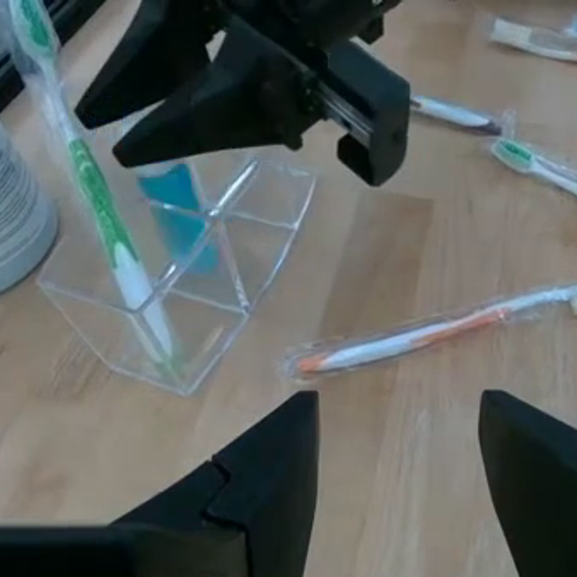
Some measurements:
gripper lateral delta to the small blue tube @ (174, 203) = Left by 9.8 cm.
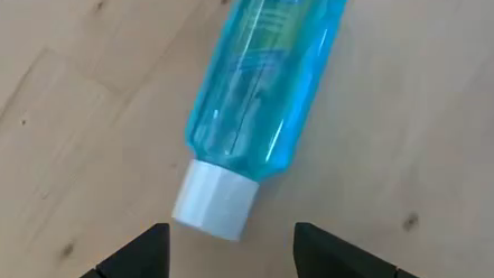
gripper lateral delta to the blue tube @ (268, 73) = Right by 1.1 cm.
